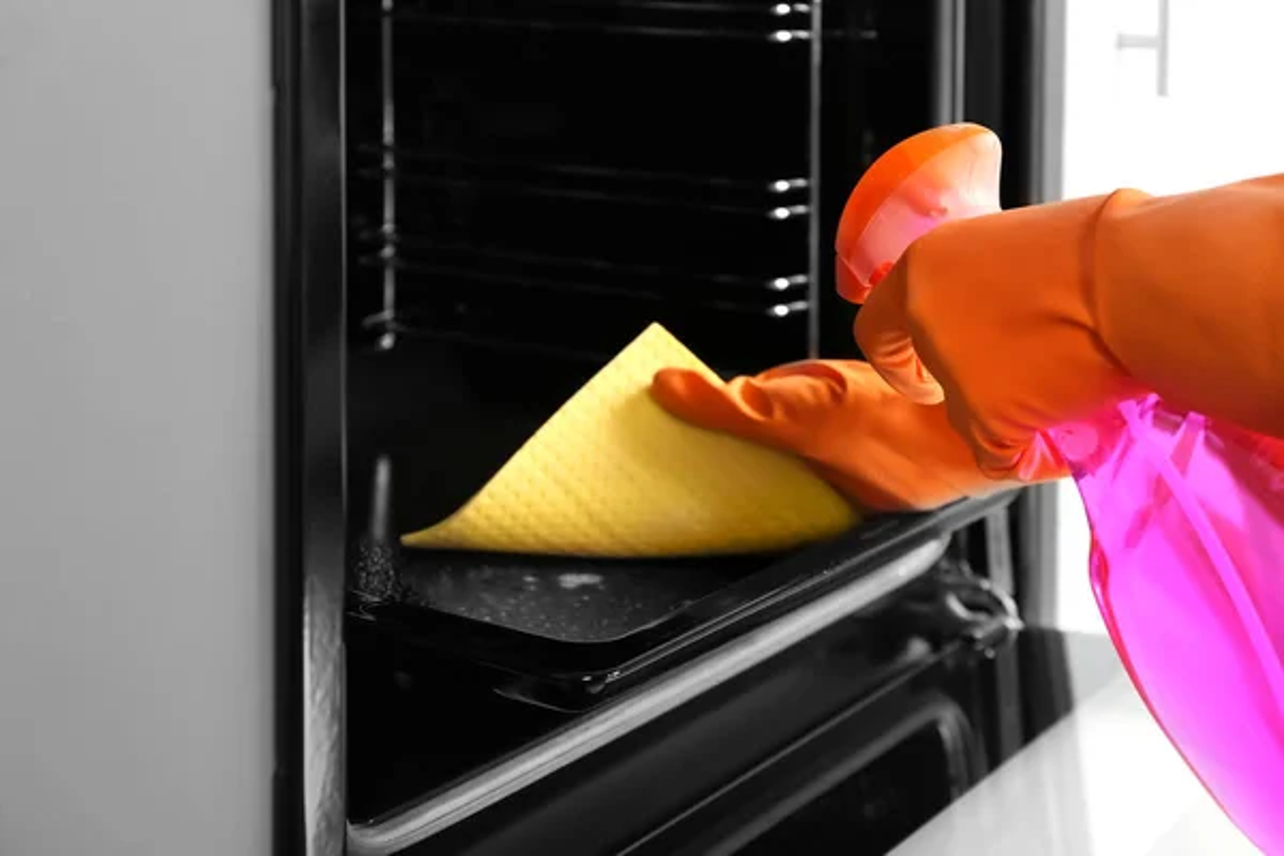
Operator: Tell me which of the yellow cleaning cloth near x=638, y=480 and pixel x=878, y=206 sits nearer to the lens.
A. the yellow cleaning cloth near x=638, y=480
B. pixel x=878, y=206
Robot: B
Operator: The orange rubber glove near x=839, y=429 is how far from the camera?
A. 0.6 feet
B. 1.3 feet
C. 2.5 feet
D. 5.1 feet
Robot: D
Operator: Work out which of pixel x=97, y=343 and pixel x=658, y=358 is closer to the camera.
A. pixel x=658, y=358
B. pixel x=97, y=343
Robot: B
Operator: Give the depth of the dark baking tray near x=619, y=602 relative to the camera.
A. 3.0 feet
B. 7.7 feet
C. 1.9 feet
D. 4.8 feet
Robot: D
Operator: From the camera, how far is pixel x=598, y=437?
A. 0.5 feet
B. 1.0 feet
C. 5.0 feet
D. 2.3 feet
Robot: C
